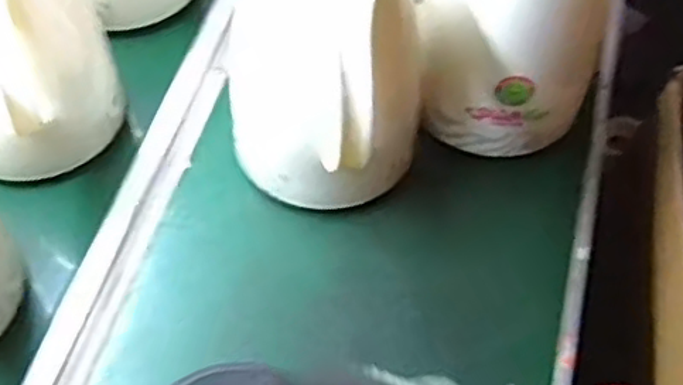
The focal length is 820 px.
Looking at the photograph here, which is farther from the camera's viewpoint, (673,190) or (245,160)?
(673,190)

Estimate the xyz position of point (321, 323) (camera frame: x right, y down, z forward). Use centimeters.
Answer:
(-1.6, 10.1, 62.7)

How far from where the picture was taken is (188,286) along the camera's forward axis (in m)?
0.631

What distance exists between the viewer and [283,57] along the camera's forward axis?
62.1 cm

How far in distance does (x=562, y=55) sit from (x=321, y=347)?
0.293m

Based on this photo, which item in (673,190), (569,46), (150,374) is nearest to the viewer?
(150,374)

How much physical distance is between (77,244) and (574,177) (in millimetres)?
443

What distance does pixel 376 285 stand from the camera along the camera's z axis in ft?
2.156

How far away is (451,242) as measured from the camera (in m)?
0.694

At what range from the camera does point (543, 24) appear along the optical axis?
2.053 ft

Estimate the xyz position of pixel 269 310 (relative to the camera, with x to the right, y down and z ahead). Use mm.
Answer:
(-56, 91, 624)

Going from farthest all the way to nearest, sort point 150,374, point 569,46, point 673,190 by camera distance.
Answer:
point 673,190
point 569,46
point 150,374

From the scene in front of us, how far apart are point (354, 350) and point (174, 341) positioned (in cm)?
13.6

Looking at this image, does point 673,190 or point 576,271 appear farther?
point 673,190

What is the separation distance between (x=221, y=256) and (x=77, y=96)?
17.6 cm

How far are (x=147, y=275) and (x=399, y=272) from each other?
0.664 feet

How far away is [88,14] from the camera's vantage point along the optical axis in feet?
2.198

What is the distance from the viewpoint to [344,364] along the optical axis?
2.013 ft

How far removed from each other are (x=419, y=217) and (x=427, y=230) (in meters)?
0.013

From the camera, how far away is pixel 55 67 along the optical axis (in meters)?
0.631

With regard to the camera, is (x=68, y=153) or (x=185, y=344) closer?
(x=185, y=344)

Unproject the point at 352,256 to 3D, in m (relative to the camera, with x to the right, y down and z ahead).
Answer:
(0.008, 0.053, 0.663)

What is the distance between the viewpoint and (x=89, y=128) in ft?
2.262
